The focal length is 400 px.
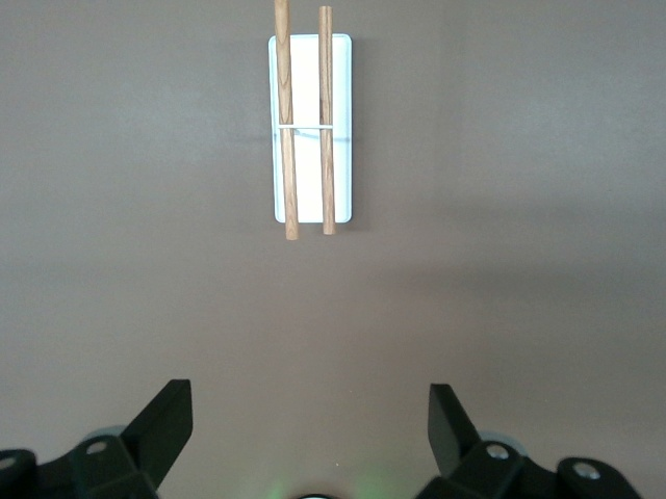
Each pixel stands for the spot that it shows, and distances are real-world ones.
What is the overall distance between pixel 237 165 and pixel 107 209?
203mm

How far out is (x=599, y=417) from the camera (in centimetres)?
61.2

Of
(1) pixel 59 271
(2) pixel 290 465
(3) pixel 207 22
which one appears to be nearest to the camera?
(3) pixel 207 22

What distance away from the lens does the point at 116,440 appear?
10.9 cm

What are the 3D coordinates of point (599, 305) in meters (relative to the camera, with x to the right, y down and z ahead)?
(0.379, 0.074, 0.575)

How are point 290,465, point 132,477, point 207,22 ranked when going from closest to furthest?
point 132,477 < point 207,22 < point 290,465

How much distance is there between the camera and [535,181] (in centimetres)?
54.3

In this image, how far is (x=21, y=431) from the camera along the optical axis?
2.181 feet

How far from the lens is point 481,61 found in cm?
51.5

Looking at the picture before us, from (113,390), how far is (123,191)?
320 millimetres

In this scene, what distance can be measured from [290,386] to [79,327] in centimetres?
34.0

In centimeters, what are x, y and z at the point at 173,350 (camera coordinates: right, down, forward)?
(-25.3, 15.0, 62.3)

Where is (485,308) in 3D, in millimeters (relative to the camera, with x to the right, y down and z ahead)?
(217, 79, 585)

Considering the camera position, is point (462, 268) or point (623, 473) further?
point (623, 473)

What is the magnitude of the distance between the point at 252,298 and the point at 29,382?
1.303 feet

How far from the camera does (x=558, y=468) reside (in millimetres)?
100

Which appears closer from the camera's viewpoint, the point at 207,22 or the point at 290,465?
the point at 207,22

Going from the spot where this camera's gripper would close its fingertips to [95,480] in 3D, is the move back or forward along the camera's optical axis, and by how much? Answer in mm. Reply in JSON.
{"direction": "back", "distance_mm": 74}

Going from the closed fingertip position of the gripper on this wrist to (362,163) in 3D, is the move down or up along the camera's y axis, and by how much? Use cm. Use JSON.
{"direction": "up", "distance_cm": 18.5}

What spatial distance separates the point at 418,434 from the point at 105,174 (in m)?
0.611

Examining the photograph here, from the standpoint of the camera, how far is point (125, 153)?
561 mm

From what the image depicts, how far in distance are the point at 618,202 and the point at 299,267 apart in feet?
1.473

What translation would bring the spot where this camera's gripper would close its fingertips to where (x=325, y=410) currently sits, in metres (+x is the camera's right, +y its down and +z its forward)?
(-0.007, 0.184, 0.470)

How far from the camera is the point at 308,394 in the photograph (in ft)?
2.066

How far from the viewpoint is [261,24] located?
0.518 m

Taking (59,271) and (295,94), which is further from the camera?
(59,271)

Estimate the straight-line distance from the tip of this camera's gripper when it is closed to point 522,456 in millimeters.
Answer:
85
